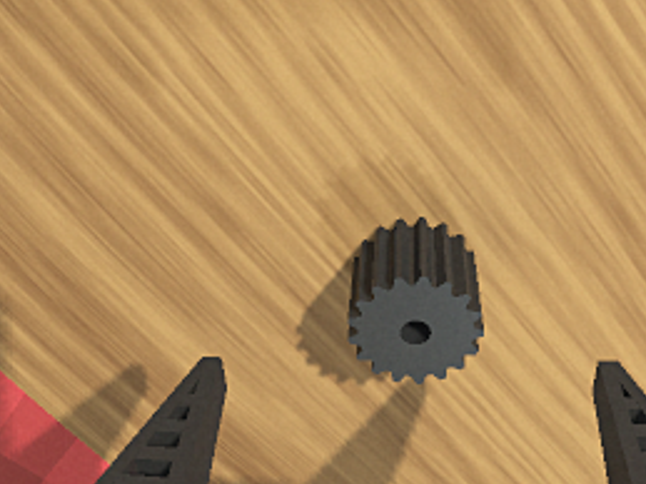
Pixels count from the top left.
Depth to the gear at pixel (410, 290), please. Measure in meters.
0.173
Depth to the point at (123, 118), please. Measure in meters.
0.184
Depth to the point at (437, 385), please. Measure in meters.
0.216
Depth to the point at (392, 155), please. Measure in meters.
0.183
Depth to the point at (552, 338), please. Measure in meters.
0.206
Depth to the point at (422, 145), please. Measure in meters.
0.181
